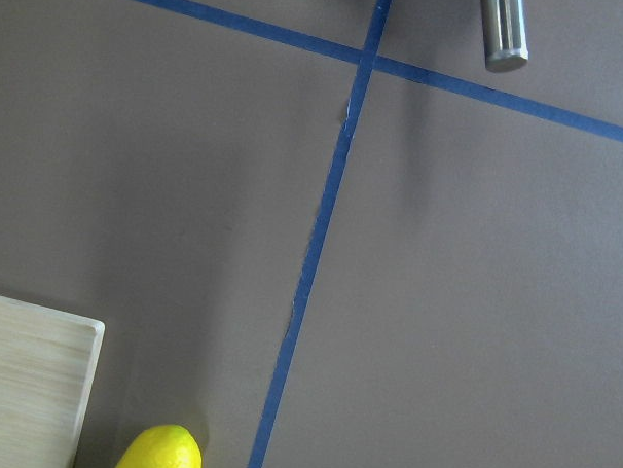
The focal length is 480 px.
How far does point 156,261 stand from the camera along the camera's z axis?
336mm

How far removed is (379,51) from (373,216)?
4.55 inches

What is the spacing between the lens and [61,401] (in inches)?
13.00

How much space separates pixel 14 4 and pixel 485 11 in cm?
30.4

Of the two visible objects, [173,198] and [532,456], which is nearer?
[173,198]

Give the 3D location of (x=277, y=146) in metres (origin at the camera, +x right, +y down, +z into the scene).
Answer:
(-0.024, -0.062, 0.335)

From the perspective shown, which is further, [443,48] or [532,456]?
[532,456]

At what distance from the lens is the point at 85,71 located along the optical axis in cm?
32.5

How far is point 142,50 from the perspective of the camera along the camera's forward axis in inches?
12.83

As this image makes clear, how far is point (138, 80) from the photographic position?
1.073 feet

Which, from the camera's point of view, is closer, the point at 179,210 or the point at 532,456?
the point at 179,210

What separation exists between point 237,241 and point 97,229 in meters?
0.099

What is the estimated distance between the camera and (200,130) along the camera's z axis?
331mm

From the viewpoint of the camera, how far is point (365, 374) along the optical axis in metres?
0.349

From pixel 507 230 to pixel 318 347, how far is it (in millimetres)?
161

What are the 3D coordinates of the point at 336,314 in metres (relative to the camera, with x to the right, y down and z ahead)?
(0.018, 0.058, 0.345)

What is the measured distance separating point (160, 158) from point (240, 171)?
0.056 metres

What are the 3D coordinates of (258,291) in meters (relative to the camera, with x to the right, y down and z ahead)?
(-0.038, 0.041, 0.341)

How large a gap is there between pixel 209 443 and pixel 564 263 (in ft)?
0.957

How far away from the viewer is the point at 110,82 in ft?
1.070

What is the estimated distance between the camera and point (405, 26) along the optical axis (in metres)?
0.333
